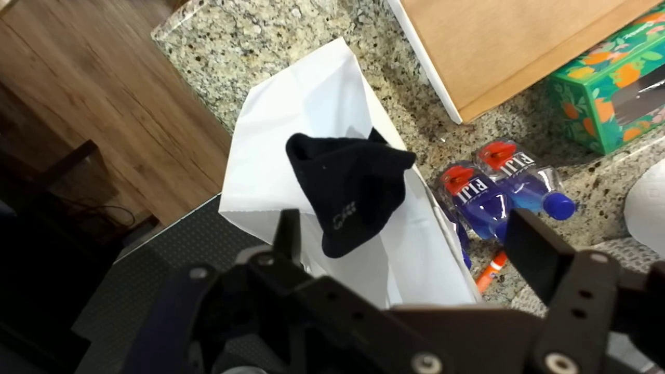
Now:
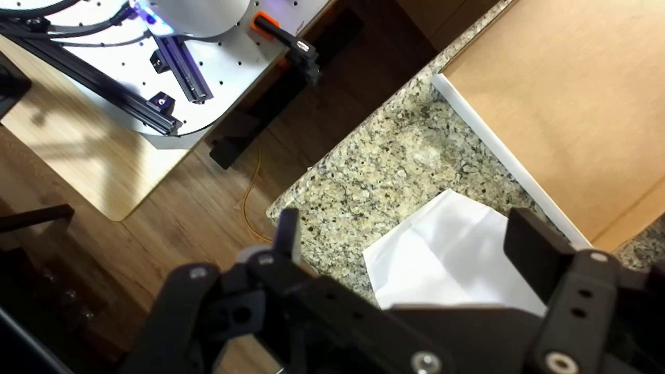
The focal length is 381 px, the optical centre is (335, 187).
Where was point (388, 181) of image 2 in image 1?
[282, 19]
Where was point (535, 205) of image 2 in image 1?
[420, 68]
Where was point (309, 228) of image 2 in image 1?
[197, 58]
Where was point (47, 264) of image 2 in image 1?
out of view
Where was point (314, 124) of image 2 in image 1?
out of view
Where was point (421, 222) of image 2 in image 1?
[301, 64]
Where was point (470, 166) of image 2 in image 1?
[366, 17]
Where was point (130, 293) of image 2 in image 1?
[41, 117]
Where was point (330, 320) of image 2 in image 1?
on the gripper
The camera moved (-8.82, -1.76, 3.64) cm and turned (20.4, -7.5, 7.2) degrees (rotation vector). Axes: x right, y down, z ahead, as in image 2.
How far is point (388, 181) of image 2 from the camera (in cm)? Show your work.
Match in image 1: (282, 19)
Lens distortion: small
Corrected for the turn = (282, 19) rotated by (-20.4, 7.5, -7.2) degrees = (324, 169)
Parallax in x = 324 − 388 = -64 px
Pixels from centre = 324 − 335 = -11 px
Depth = (focal length × move right − pixels from centre × move ahead) / parallax = (381 × (-8.82) − (-11) × 3.64) / (-64) = (-3360.42 − (-40.04)) / (-64) = -3320.38 / (-64) = 51.9 cm
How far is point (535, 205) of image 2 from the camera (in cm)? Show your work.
Match in image 1: (420, 68)
Lens distortion: small
Corrected for the turn = (420, 68) rotated by (-20.4, 7.5, -7.2) degrees = (462, 193)
Parallax in x = 462 − 535 = -73 px
Pixels from centre = 462 − 335 = 127 px
Depth = (focal length × move right − pixels from centre × move ahead) / parallax = (381 × (-8.82) − 127 × 3.64) / (-73) = (-3360.42 − 462.28) / (-73) = -3822.7 / (-73) = 52.4 cm
